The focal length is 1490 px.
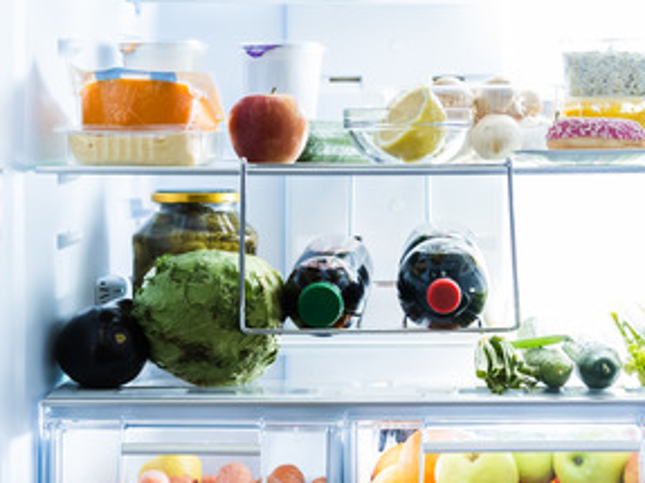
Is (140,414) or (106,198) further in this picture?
(106,198)

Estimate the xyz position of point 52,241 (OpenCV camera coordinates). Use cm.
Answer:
(-38, 0, 210)

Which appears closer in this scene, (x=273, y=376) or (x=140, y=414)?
(x=140, y=414)

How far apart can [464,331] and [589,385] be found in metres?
0.19

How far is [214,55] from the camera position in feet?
7.78

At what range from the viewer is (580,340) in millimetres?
2022

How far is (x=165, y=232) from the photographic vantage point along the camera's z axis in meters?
2.16

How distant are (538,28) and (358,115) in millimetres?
443

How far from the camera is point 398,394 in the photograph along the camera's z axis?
6.58 feet

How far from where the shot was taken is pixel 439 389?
2.05 metres

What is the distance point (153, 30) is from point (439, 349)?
681mm

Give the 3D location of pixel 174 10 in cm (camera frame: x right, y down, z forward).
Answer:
(-23, -37, 240)

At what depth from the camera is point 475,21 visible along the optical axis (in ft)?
7.58

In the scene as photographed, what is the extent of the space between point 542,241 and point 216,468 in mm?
653

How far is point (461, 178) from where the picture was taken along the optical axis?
2201mm

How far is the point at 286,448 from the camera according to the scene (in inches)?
79.1

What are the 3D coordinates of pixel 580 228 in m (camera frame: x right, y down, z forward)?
(0.40, -0.02, 2.31)

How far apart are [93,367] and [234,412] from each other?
0.21 metres

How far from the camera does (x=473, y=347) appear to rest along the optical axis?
2.29 meters

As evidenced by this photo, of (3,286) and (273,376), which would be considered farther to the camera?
(273,376)

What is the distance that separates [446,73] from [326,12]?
0.21m
